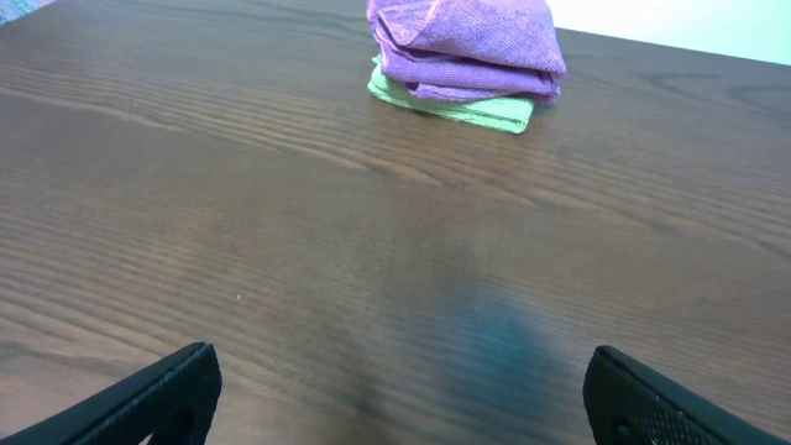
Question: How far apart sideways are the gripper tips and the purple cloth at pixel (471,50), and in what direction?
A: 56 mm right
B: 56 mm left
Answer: A

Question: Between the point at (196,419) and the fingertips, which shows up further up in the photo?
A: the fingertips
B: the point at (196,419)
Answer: A

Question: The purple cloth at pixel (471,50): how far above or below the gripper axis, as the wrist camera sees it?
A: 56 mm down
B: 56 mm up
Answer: B

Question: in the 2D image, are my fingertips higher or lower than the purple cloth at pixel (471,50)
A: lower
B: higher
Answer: A

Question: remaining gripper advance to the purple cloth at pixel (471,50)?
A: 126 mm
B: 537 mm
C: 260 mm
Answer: C

